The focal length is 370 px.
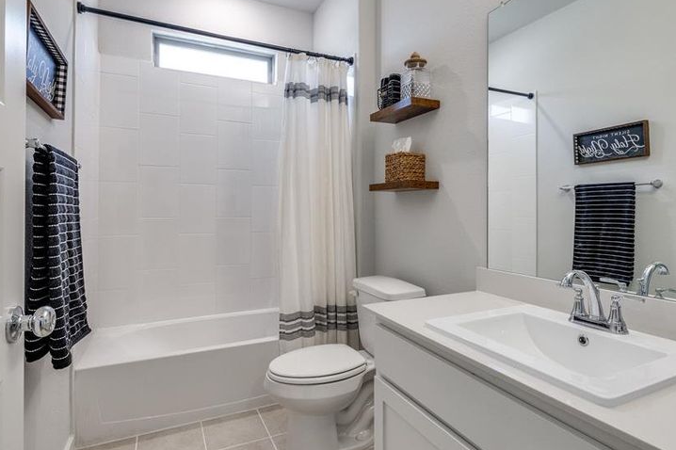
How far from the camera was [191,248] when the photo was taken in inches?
102

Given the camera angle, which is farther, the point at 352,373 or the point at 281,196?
the point at 281,196

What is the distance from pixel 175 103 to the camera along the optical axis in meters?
2.51

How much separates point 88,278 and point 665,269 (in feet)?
8.81

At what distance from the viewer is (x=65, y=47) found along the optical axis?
1755mm

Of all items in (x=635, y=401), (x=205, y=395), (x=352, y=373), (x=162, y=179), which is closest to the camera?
(x=635, y=401)

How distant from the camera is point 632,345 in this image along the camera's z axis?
91cm

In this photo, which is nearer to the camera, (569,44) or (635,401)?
(635,401)

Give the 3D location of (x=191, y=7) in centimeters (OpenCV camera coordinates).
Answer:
(-103, -154, 260)

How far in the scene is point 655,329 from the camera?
998 millimetres

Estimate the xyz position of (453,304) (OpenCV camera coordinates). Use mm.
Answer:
(413, 284, 1347)

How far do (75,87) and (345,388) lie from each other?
2.02 metres

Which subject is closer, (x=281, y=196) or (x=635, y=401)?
(x=635, y=401)

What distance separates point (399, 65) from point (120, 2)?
1.91m

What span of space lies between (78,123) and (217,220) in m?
0.98

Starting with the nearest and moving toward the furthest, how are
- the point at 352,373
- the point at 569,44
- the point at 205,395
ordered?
the point at 569,44
the point at 352,373
the point at 205,395

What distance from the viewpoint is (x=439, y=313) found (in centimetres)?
123

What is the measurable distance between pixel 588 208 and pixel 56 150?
1.79 metres

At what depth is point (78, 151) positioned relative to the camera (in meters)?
2.06

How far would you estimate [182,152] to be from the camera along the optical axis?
2538 millimetres

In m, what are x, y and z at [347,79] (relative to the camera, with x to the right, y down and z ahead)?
(0.06, -0.94, 2.38)

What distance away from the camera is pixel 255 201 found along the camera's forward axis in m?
2.75

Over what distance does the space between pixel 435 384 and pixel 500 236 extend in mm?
720
